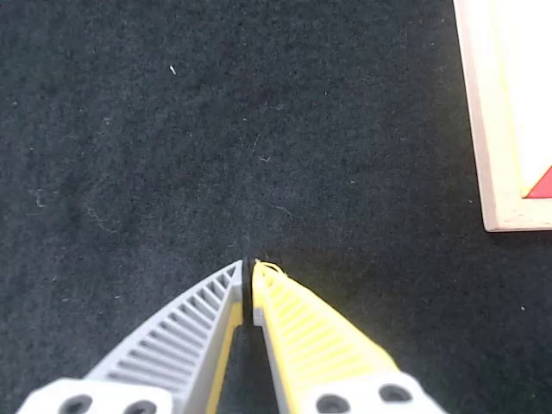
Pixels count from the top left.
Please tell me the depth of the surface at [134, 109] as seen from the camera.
~15.2 centimeters.
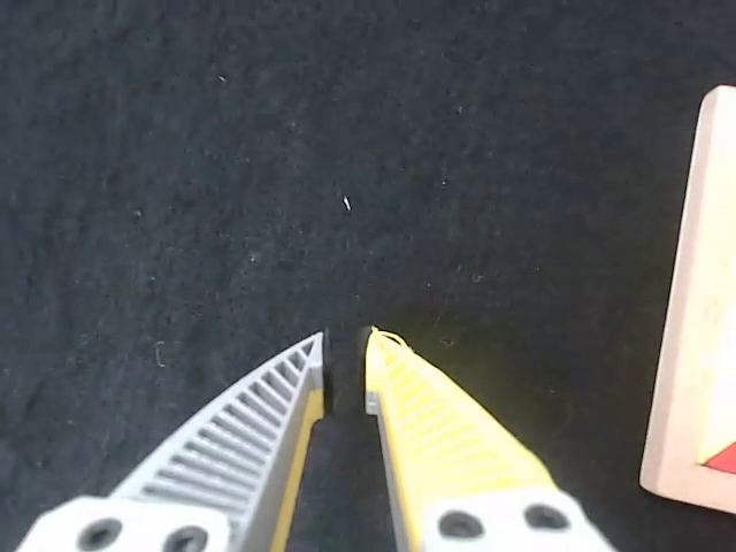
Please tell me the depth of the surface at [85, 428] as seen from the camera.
~15.4 centimeters.
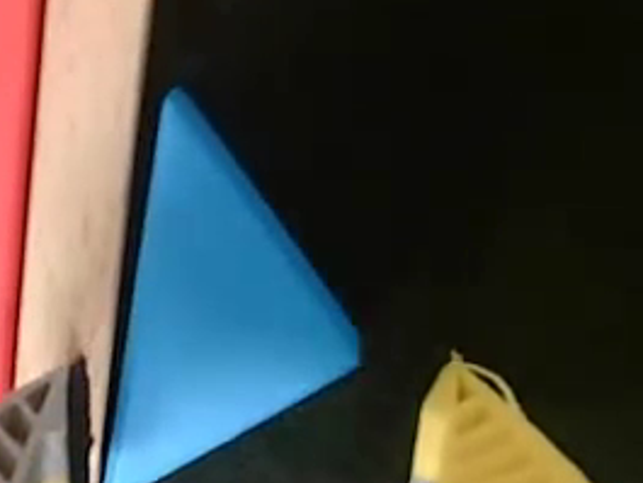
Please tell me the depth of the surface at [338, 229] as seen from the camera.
~12.3 centimeters.
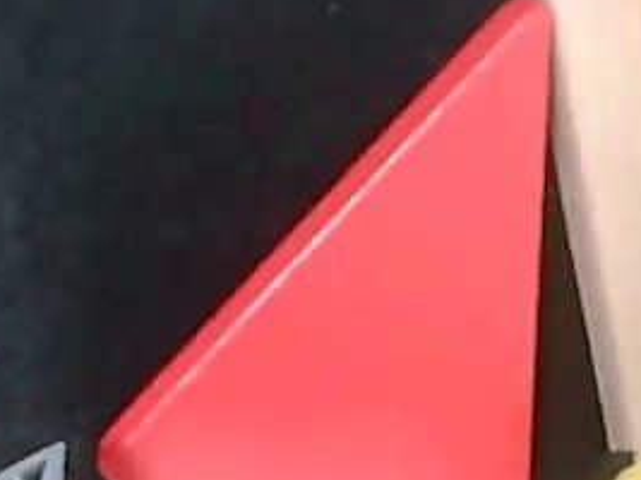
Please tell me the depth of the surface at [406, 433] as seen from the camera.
~12.6 centimeters.
